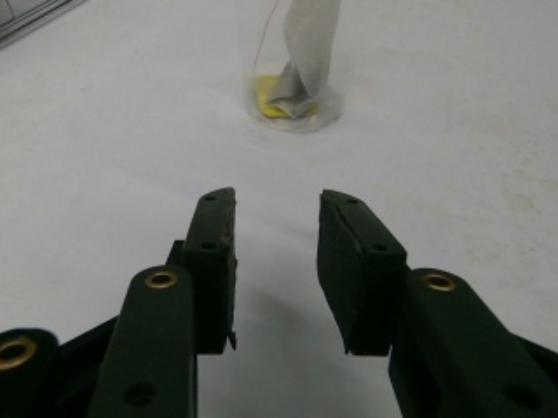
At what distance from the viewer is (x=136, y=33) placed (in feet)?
0.75

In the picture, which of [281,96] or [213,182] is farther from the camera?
[281,96]

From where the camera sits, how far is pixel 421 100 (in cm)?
19.6

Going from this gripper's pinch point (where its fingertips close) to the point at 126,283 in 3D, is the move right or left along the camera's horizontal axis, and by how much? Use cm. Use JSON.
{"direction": "left", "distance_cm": 5.0}

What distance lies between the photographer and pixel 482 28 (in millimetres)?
248

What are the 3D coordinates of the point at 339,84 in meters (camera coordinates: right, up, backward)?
(0.031, 0.065, -0.202)

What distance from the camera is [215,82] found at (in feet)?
0.65

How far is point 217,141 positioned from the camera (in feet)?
0.56

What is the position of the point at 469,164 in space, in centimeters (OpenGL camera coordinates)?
(8.1, 1.9, -16.8)

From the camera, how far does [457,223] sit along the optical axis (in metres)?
0.15

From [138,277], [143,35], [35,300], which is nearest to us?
[138,277]

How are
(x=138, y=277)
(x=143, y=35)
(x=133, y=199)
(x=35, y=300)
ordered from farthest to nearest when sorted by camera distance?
(x=143, y=35) > (x=133, y=199) > (x=35, y=300) > (x=138, y=277)

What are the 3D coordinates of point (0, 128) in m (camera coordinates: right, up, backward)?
(-0.133, 0.039, -0.169)

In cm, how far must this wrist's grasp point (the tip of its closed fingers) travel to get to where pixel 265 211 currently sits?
3.4

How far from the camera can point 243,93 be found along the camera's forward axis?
7.63 inches

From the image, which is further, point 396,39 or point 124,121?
point 396,39

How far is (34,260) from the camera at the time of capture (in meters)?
0.13

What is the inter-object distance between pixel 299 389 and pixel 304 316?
0.02 meters

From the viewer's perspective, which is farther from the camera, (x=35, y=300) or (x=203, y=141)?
(x=203, y=141)

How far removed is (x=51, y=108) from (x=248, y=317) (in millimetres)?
147

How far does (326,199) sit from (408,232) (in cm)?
6.1

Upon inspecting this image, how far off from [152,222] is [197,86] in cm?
9.0

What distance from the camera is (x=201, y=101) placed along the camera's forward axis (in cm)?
18.8

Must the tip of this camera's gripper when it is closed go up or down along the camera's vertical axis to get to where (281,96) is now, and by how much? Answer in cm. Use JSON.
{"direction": "up", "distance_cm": 5.8}

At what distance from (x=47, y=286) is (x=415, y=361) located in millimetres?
114

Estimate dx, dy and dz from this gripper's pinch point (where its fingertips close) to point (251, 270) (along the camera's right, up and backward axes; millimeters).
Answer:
(-9, -15, -17)

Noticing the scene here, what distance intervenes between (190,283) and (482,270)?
109mm
